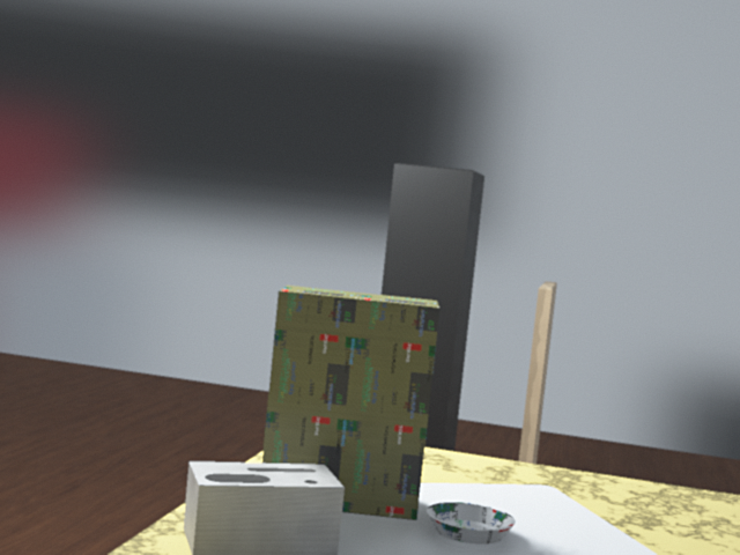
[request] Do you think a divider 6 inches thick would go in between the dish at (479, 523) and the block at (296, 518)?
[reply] no
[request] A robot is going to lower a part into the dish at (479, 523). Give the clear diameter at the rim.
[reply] 3 inches
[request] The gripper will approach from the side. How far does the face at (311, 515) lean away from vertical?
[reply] 0°
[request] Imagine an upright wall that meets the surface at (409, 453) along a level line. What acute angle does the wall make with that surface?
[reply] 0°
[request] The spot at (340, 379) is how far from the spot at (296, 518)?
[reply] 7 inches
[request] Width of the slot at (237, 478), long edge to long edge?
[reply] 1 inch
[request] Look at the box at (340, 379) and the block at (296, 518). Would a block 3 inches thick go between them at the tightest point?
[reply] no
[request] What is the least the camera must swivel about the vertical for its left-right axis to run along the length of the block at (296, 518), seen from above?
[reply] 17°
